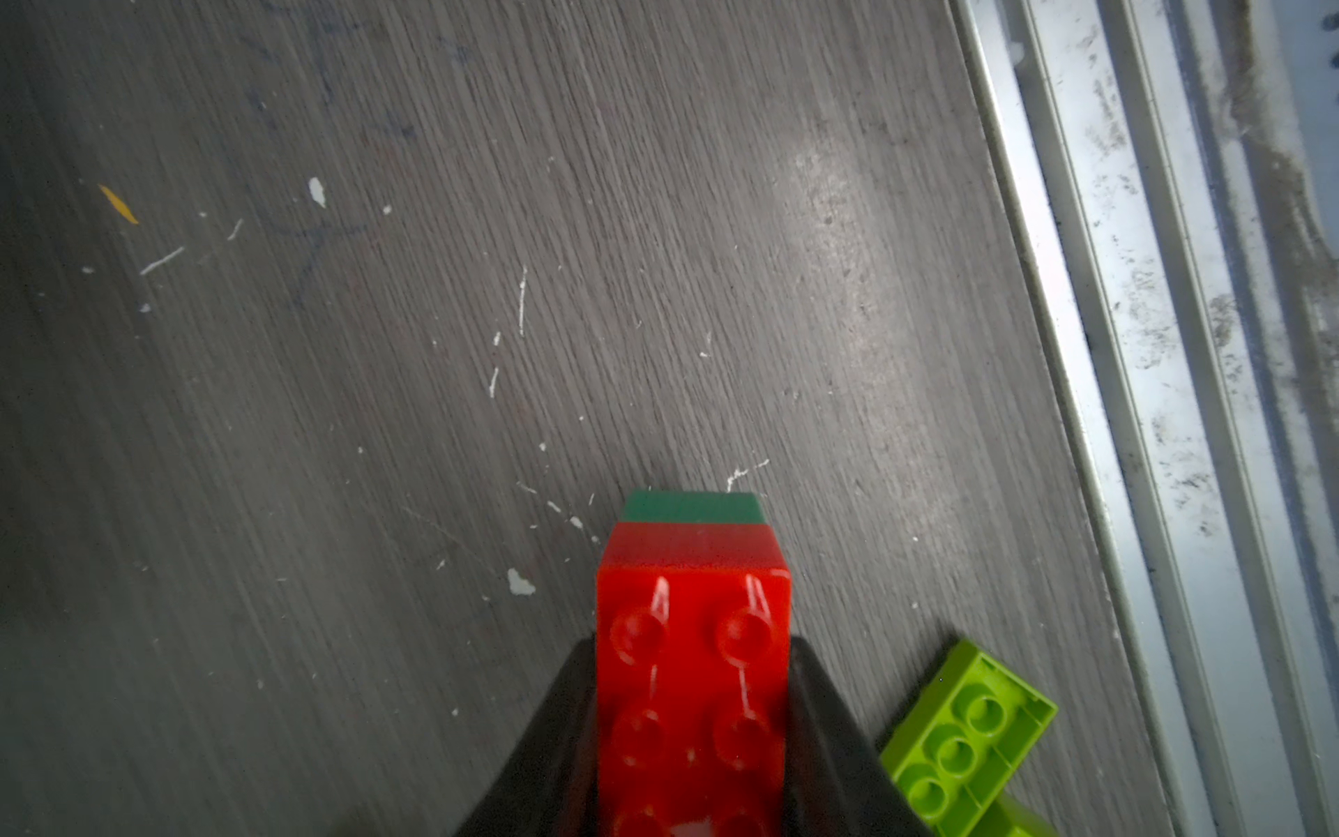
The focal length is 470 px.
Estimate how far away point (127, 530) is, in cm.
16.0
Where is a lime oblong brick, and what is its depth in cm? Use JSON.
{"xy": [978, 719], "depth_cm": 15.7}
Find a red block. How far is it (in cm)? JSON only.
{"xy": [694, 582], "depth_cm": 7.1}
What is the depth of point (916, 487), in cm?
15.9
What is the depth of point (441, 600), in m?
0.161
